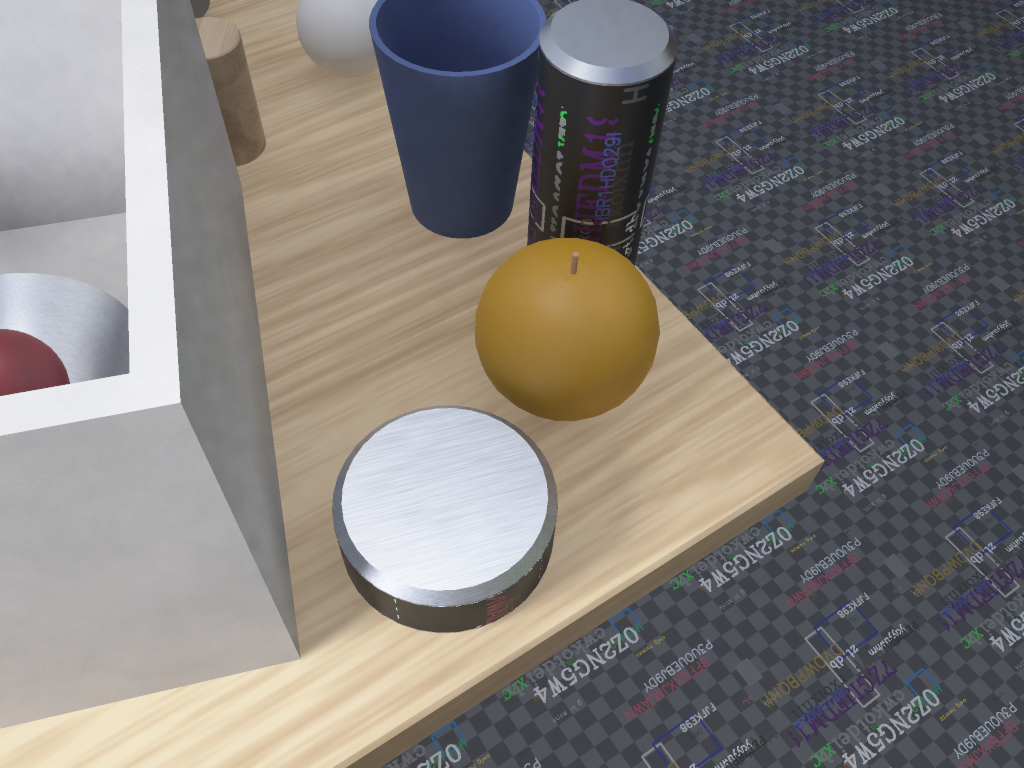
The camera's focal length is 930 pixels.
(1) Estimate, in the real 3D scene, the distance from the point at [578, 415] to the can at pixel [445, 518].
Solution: 7.4 cm.
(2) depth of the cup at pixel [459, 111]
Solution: 39.7 cm.
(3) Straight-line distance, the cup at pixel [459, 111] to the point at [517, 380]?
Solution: 12.0 cm.
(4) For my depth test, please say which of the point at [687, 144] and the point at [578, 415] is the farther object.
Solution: The point at [687, 144].
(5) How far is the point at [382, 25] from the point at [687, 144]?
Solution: 132.7 cm.
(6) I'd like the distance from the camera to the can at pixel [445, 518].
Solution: 34.3 cm.
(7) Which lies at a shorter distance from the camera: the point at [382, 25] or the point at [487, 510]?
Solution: The point at [487, 510].
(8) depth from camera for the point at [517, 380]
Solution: 37.0 cm.
